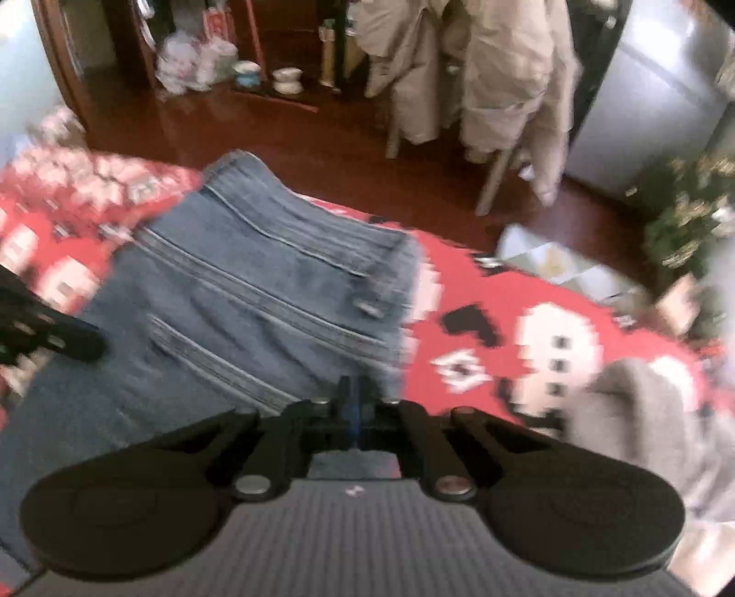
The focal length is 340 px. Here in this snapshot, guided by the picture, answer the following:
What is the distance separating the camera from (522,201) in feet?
3.305

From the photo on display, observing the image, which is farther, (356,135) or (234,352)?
(356,135)

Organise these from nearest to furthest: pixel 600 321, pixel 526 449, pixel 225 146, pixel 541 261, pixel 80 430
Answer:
pixel 526 449 → pixel 80 430 → pixel 600 321 → pixel 541 261 → pixel 225 146

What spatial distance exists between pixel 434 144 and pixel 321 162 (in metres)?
0.424

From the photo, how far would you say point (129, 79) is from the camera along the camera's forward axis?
63.04 inches

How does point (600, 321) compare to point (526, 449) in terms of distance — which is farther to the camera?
point (600, 321)

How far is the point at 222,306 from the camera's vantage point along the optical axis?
0.592ft

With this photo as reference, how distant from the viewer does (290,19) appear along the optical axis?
3.572ft

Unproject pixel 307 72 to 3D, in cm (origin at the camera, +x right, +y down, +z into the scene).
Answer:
(-22.6, -106.9, 131.7)

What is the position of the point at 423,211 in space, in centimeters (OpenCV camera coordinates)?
(19.7, -26.5, 96.2)

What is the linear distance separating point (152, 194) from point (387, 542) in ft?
1.039

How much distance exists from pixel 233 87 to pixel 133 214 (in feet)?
5.166

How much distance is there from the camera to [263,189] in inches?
8.87

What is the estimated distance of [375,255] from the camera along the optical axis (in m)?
0.197

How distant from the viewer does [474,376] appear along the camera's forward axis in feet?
0.625

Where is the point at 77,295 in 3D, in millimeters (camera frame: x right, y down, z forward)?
(-218, -6, 203)

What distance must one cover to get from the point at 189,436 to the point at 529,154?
0.923 meters

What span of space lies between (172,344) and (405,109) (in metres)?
0.888

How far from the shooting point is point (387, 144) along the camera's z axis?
1.126m

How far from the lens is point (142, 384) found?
15.7 centimetres

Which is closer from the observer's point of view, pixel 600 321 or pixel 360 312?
pixel 360 312

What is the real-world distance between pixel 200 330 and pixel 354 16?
1.411m

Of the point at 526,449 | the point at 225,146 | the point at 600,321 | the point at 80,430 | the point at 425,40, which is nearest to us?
the point at 526,449
